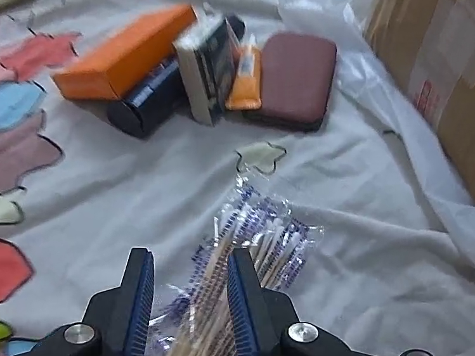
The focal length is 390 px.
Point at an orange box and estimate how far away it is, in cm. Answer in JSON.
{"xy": [108, 71], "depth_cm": 24.3}
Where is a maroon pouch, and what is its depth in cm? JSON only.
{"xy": [299, 63], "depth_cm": 29.1}
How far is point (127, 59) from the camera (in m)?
0.25
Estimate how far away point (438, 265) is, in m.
0.19
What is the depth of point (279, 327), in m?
0.08
